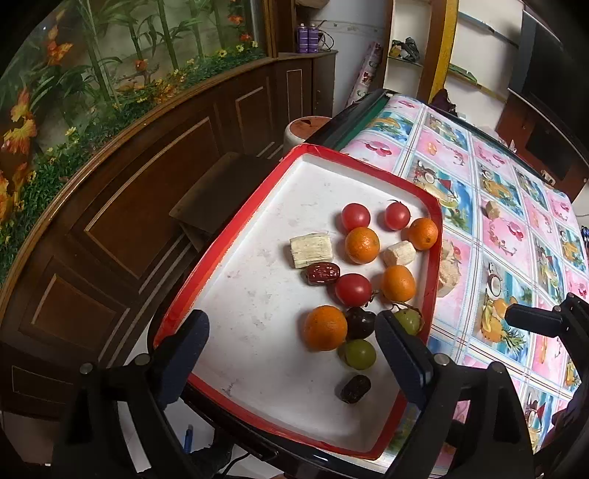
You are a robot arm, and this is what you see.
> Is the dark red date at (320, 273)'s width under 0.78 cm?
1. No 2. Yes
1. No
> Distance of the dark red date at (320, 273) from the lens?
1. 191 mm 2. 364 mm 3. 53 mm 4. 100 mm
1. 191 mm
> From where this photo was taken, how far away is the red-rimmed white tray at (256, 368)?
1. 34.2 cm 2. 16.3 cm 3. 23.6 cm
2. 16.3 cm
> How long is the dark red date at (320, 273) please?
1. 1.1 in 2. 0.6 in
1. 1.1 in
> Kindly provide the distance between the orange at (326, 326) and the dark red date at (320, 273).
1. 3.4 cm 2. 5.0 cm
2. 5.0 cm
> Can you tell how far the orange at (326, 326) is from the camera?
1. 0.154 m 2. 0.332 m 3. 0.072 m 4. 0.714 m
1. 0.154 m
